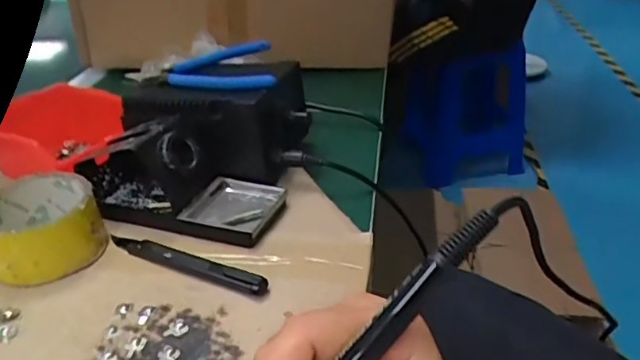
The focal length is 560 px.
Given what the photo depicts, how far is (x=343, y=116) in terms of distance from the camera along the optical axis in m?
0.617

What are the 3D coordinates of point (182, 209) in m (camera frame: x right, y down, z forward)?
(-0.113, 0.024, 0.458)

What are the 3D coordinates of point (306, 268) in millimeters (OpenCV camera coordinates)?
(-10, 66, 415)

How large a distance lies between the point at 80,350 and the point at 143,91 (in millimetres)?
238

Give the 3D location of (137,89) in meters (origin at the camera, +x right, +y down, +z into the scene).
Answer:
(-0.163, -0.082, 0.500)

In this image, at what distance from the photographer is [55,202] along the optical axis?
18.16 inches

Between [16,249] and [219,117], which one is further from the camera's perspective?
[219,117]

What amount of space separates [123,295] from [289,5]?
68.3 centimetres

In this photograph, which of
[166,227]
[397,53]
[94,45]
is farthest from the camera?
[397,53]

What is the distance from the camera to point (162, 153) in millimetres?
440

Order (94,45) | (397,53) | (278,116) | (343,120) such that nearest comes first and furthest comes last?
(278,116) → (343,120) → (94,45) → (397,53)

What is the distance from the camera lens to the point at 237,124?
0.470 meters

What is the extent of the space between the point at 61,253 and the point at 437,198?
3.806 ft

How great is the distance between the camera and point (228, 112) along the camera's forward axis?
468 mm

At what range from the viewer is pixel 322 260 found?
0.420 meters

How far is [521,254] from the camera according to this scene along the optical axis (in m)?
1.332

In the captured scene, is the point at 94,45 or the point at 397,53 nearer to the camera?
the point at 94,45

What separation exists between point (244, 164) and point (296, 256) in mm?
109

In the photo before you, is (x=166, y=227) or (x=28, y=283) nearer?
(x=28, y=283)

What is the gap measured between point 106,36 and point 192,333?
0.520m

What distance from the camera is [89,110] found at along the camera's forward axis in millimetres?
596

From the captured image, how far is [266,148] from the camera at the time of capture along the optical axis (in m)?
0.484

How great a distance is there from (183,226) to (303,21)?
61.5cm
